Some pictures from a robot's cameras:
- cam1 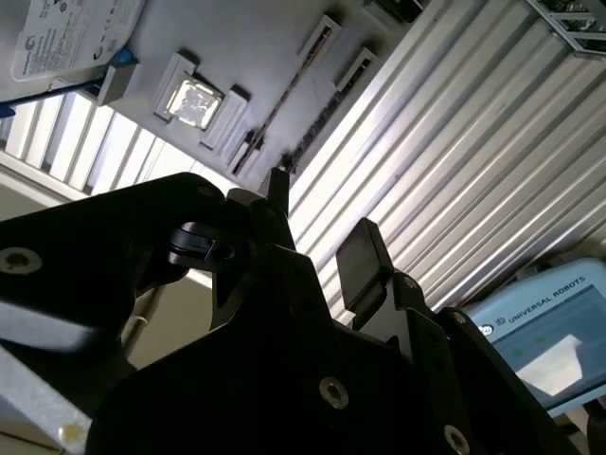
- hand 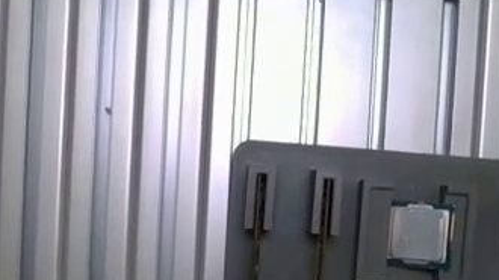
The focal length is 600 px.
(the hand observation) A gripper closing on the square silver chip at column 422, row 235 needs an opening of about 33mm.
